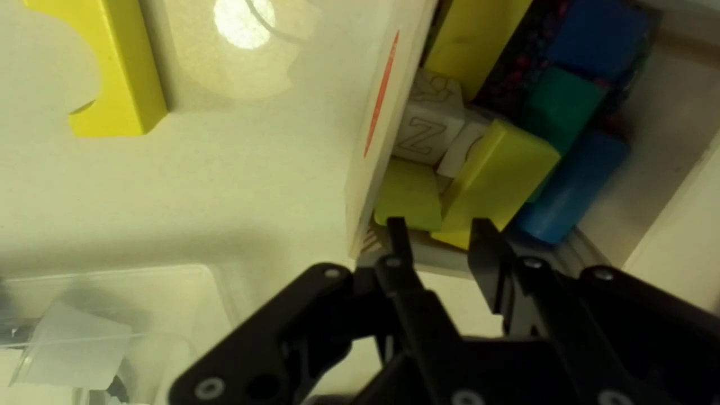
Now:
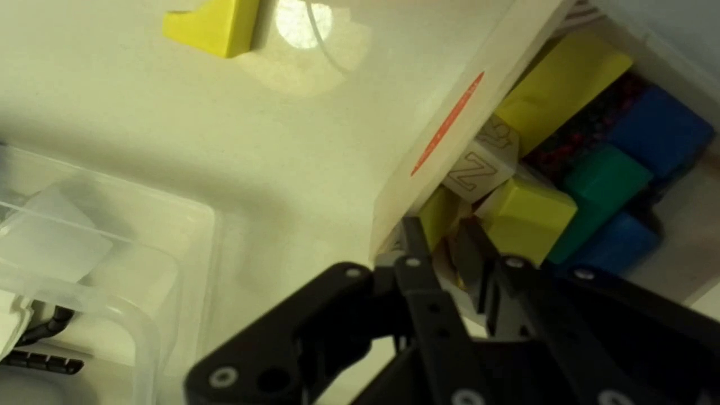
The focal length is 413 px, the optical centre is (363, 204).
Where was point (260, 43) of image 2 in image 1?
[176, 101]
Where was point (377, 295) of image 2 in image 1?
on the gripper
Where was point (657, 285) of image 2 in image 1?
[645, 182]
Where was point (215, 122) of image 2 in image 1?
[170, 189]
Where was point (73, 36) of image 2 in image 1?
[6, 163]
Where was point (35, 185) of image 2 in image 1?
[42, 305]
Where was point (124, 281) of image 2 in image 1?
[159, 355]
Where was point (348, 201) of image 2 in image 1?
[324, 210]
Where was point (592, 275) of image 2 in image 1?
on the gripper
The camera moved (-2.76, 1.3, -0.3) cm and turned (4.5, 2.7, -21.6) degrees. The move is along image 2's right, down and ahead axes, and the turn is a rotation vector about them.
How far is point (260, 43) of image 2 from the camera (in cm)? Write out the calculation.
In image 1: (176, 101)
Lens distortion: small
Corrected for the turn = (176, 101) rotated by (-4.5, -2.7, 21.6) degrees = (202, 68)
Parallax in x = 202 - 260 = -58 px
Pixels from centre = 202 - 363 = -161 px
Depth = (focal length * move right - pixels from centre * move ahead) / parallax = (413 * (-2.76) - (-161) * (-0.3)) / (-58) = (-1139.88 - 48.3) / (-58) = -1188.18 / (-58) = 20.5 cm
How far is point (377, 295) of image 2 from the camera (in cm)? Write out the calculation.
In image 1: it moves with the camera, so can't triangulate
Estimated depth ~ 11.9 cm
